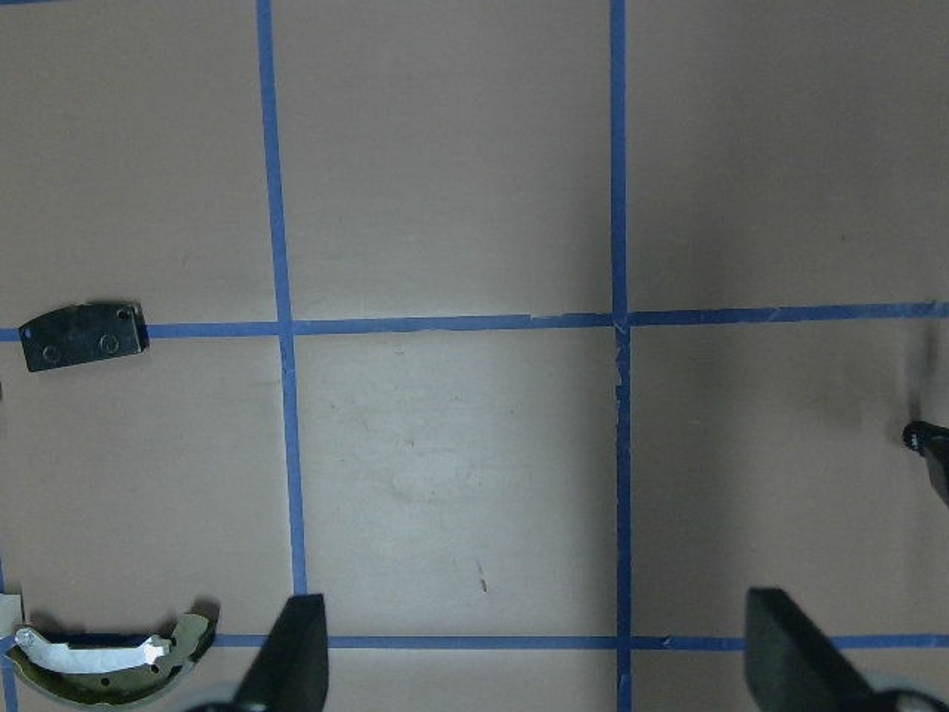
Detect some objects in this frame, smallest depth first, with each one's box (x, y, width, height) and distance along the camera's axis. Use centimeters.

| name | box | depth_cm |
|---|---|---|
| black plastic part | [19, 303, 128, 69] | 49.5 |
| curved metal brake shoe | [6, 613, 209, 95] | 51.7 |

